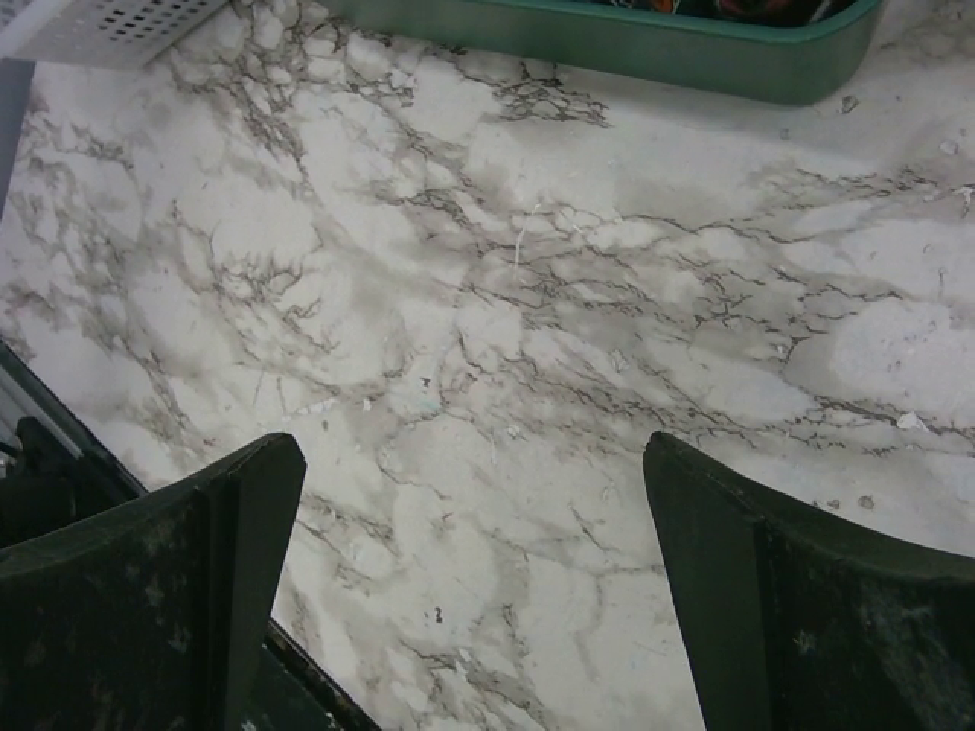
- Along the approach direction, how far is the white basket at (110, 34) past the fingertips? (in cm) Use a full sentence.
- The axial distance from the jaws to the white basket at (110, 34) is 34.8 cm.
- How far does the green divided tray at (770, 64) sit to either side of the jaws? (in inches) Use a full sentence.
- Laterally, the green divided tray at (770, 64) lies away from the gripper tips by 4.1 in to the right.
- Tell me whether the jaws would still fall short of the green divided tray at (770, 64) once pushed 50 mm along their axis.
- Yes
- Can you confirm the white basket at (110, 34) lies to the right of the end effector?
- No
